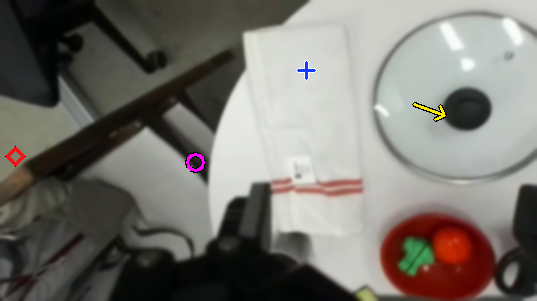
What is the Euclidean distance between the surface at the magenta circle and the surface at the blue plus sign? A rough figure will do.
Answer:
51 centimeters
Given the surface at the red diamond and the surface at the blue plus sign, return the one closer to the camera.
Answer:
the surface at the blue plus sign
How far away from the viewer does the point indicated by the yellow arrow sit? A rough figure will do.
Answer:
57 centimeters
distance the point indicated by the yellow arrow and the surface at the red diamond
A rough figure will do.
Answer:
203 centimeters
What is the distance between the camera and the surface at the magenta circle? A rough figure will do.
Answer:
107 centimeters
